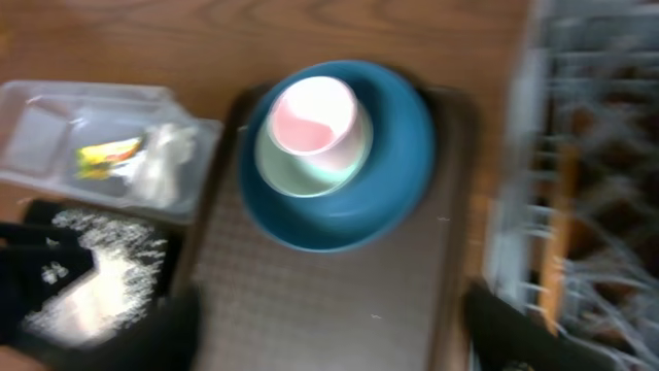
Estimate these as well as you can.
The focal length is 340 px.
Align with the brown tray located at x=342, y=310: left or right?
right
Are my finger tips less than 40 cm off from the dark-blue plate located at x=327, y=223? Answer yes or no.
Yes
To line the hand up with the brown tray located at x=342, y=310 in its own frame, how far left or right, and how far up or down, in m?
0.015 right / 0.181 down
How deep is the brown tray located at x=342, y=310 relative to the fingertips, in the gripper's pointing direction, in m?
0.177
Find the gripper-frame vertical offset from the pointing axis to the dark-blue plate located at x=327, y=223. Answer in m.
0.115 down
